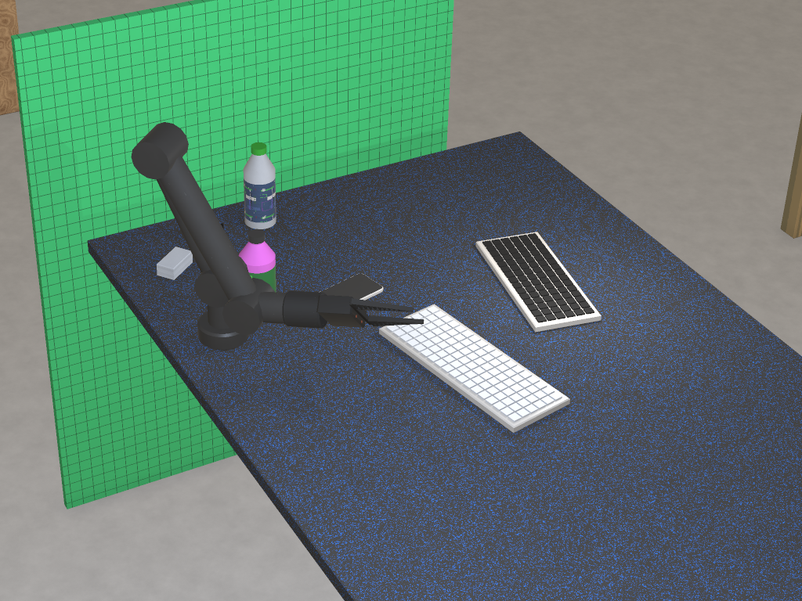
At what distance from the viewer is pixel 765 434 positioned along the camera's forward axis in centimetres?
278.1

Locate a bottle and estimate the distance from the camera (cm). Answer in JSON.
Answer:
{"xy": [259, 188], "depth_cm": 321.9}

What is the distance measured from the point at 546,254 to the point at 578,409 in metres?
0.460

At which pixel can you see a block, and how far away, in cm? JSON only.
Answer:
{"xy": [174, 263], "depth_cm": 311.4}

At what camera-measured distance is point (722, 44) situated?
620.7cm

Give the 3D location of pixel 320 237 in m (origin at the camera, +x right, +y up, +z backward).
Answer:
(-0.157, 0.123, -3.252)

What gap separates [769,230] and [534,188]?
6.200 feet

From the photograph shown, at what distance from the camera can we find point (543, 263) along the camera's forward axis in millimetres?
3167

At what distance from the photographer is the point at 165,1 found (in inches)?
251.39

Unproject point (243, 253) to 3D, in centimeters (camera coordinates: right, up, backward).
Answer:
(-28.2, 8.3, -297.4)

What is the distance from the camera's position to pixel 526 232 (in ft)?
10.788

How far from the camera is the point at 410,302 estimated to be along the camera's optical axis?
3.075 m

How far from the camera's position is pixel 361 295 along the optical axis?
307.5 centimetres

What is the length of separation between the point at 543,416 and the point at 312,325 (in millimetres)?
421

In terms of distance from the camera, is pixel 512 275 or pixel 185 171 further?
pixel 512 275

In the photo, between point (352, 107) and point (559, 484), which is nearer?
point (559, 484)

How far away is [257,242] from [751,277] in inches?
91.68

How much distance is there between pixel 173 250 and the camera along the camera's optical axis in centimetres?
315.0

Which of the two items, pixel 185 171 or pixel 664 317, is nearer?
pixel 185 171
